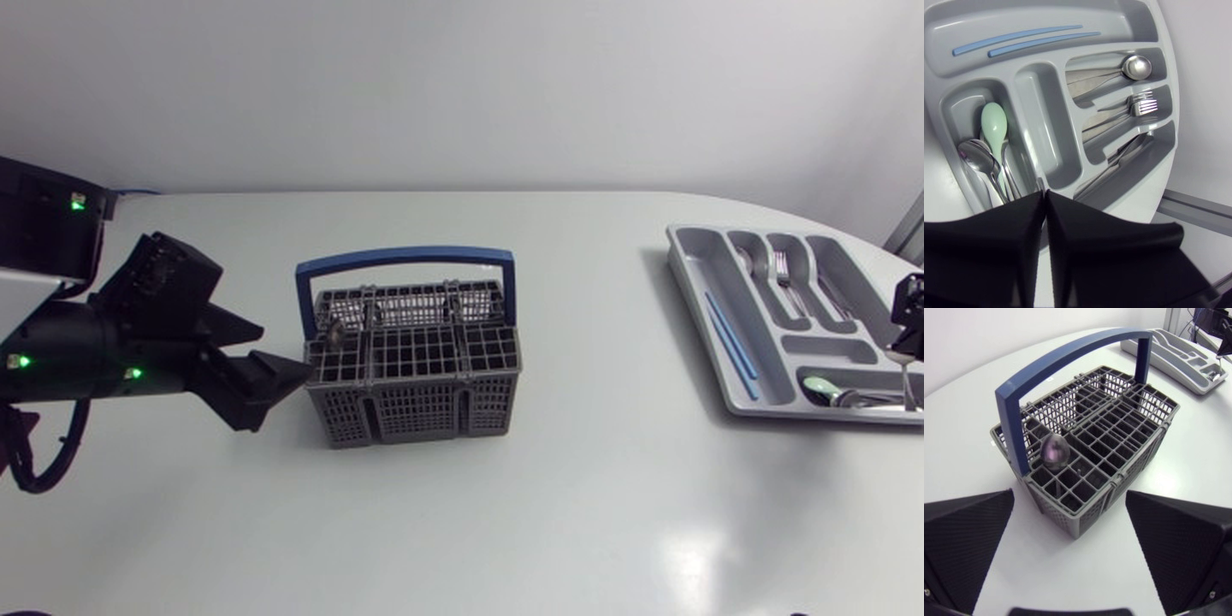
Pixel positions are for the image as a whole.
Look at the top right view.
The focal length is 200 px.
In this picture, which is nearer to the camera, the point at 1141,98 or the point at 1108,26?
the point at 1108,26

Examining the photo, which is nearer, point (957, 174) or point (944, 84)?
point (944, 84)

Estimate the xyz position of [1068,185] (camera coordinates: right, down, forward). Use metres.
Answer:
(-0.009, 0.033, 0.203)

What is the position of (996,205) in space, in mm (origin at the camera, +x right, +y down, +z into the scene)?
(-84, 55, 186)

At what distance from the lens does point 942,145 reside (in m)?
0.127

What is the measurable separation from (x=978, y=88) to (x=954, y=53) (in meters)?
0.044

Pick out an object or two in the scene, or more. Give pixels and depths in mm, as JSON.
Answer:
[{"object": "drawer organizer", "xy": [924, 59], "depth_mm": 101}]

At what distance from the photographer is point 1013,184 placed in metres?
0.197

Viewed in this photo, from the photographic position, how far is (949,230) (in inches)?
1.48

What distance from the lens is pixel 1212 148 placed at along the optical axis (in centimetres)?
54.3

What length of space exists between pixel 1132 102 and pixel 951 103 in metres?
0.273

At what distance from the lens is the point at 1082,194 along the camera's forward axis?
0.269 meters

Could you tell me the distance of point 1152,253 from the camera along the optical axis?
45mm

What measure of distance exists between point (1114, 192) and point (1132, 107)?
14.7 cm

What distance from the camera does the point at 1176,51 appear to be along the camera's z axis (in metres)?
0.473

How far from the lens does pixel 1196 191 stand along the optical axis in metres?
0.669

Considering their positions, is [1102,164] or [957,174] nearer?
[957,174]

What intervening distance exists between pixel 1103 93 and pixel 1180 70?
411mm
